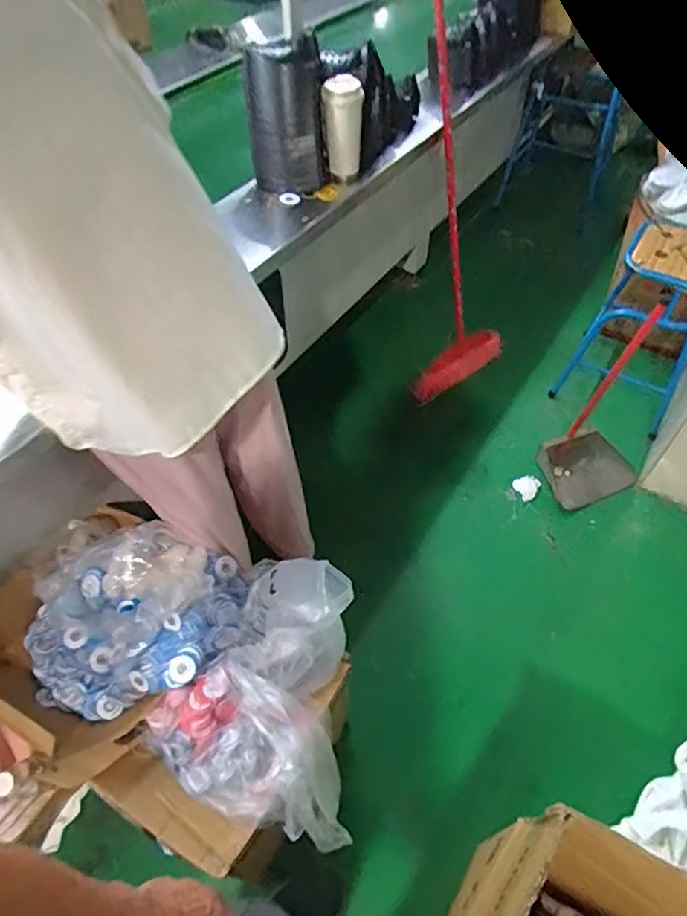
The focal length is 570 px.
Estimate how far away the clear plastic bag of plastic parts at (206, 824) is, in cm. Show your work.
Edges: (149, 832), (346, 687)
Actual span ≈ 41.0 cm
Span in pixels = √((346 − 149)² + (832 − 687)²) = 245 px
Distance from the camera = focal length × actual span ÷ span in pixels = 570 × 41.0 ÷ 245 = 95.4 cm
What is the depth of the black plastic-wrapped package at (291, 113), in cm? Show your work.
Edges: (280, 38), (291, 192)
Actual span ≈ 33.0 cm
Span in pixels = √((291 − 280)² + (192 − 38)²) = 154 px
Distance from the camera = focal length × actual span ÷ span in pixels = 570 × 33.0 ÷ 154 = 122.1 cm
